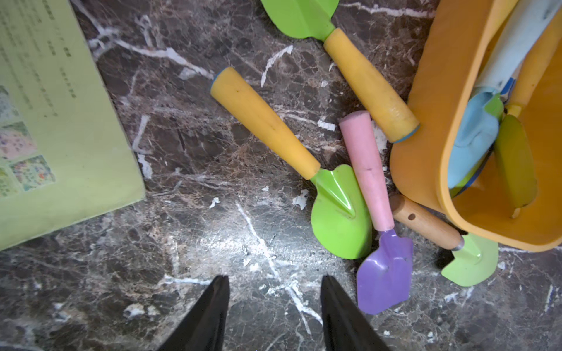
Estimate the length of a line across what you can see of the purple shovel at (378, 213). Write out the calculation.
Physical size ≈ 19.5 cm
Endpoints: (368, 112), (388, 307)
Size in the image = √((388 - 368)² + (307 - 112)²) = 196 px
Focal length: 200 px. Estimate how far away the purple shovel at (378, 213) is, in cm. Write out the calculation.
Depth = focal length × physical size / size in the image = 200 × 19.5 / 196 = 19.9 cm
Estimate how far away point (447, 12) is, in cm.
16.7
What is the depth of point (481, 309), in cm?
25.4
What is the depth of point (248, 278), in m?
0.19
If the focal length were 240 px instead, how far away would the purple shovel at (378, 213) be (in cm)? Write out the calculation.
Depth = focal length × physical size / size in the image = 240 × 19.5 / 196 = 23.9 cm
